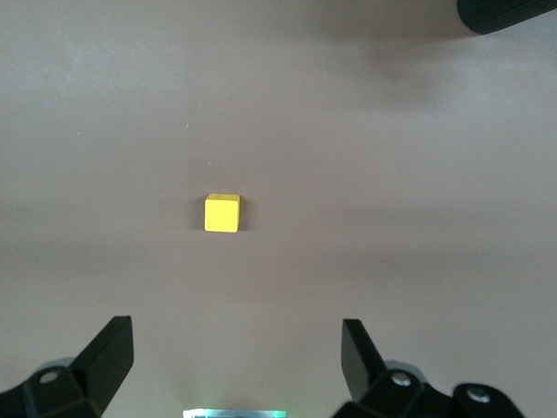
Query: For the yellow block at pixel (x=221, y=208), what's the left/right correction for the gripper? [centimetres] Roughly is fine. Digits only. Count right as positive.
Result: -5
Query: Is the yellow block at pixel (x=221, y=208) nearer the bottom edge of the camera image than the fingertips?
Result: no
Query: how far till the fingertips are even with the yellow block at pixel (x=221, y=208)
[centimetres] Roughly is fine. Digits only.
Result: 37
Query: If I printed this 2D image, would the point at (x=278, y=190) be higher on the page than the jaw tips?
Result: yes
